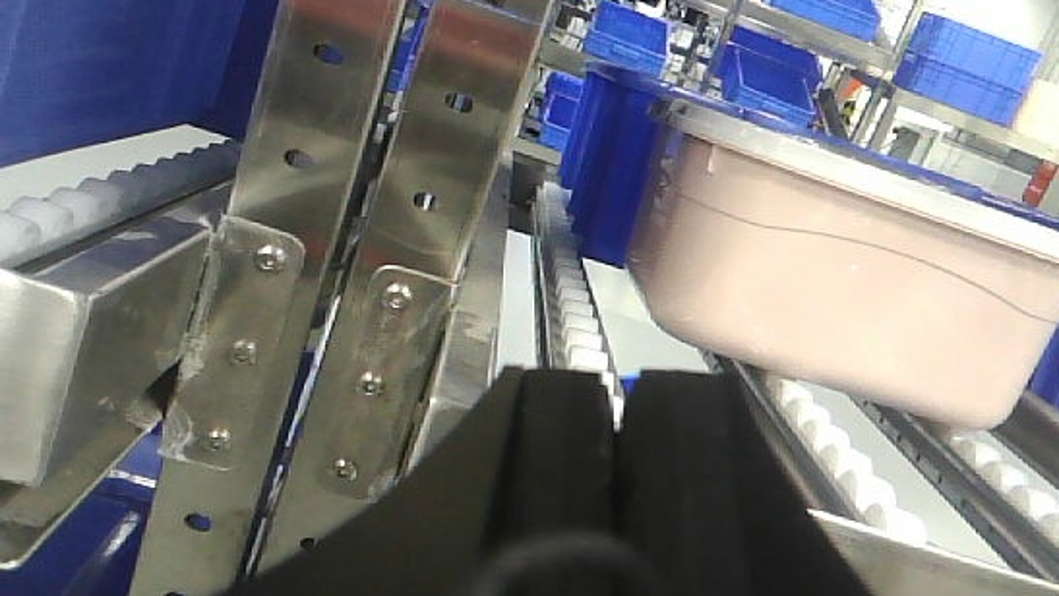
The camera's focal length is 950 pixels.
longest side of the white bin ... 303 millimetres
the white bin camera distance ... 613 millimetres
